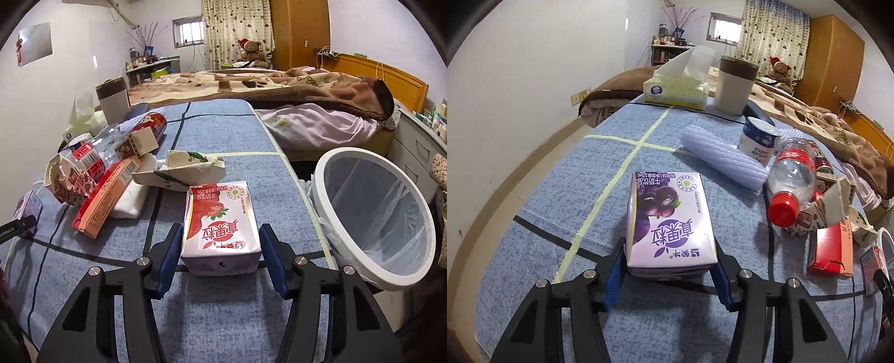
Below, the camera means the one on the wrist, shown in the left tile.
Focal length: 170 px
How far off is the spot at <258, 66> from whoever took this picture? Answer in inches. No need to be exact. Looks like 76in.
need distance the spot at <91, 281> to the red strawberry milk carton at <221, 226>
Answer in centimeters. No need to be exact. Straight line: 9cm.
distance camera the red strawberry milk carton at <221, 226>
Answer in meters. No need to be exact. Maybe 0.11m.
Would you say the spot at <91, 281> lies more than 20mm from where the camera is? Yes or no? Yes
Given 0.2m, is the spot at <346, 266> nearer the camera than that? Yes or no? Yes
